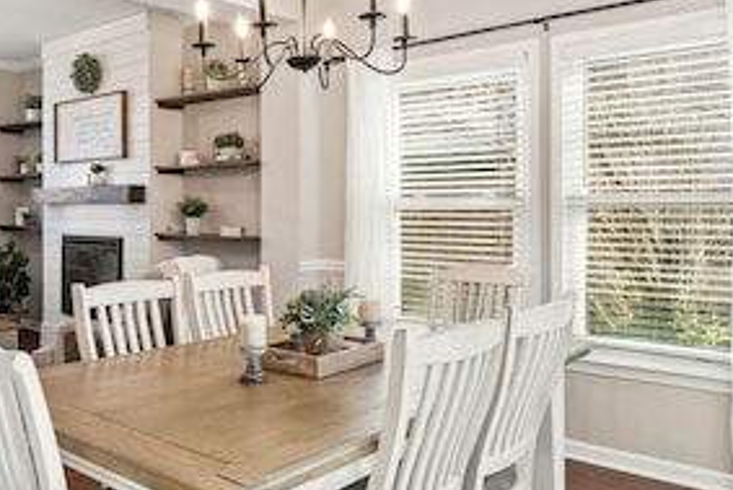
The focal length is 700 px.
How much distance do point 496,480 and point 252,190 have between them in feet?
10.4

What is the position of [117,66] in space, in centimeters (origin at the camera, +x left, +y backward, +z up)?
(206, -543, 148)

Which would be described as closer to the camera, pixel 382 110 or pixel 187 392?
pixel 187 392

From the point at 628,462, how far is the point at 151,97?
3.91 m

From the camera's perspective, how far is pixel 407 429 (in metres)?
1.69

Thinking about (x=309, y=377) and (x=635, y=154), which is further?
(x=635, y=154)

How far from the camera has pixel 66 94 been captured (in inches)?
232

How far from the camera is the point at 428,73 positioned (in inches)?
162

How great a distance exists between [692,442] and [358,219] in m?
1.98

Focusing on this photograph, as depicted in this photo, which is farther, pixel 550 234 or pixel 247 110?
pixel 247 110

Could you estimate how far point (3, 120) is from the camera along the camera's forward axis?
6.97 m

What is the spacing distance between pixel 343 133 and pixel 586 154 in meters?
1.48

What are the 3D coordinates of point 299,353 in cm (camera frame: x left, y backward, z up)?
(24, -230, -34)

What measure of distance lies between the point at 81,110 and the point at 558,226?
13.3 ft

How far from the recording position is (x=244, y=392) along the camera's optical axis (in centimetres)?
202

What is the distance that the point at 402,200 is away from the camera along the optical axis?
13.9 ft

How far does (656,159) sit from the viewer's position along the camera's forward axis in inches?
139

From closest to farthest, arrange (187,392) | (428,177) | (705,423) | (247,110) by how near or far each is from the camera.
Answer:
(187,392)
(705,423)
(428,177)
(247,110)

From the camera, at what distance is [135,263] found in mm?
5345

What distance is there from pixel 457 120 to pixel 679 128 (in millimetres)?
1115

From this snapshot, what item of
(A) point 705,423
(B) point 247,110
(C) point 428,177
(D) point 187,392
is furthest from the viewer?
(B) point 247,110

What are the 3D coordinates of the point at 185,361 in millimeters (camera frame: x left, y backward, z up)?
(623, -2331, -386)

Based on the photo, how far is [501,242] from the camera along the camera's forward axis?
3.98 m
